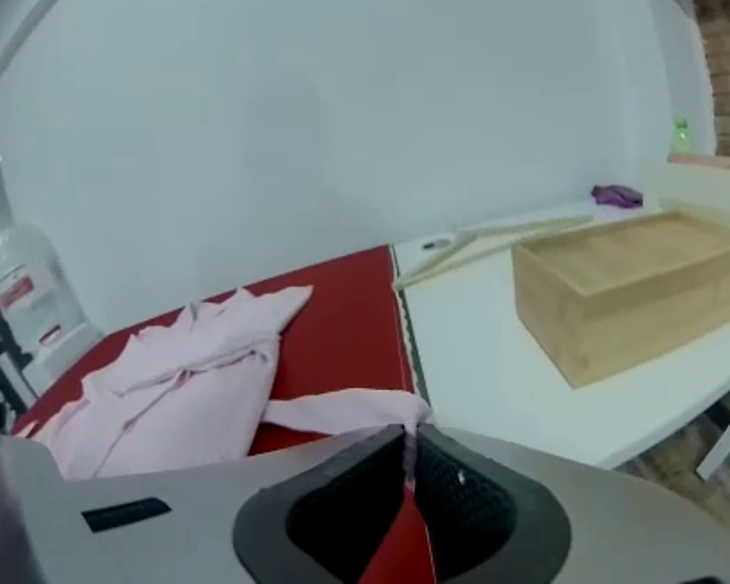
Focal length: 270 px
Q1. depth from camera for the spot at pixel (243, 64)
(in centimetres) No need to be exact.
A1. Around 55 cm.

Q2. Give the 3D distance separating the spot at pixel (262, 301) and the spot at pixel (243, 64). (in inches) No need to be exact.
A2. Around 23 in.

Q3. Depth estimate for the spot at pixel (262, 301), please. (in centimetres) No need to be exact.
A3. Around 55 cm.

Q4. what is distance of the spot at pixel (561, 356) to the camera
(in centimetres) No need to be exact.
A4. Around 17 cm.

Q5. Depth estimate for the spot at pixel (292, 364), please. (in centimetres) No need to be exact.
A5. Around 32 cm.

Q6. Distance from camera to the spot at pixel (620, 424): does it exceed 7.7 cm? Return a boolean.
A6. True

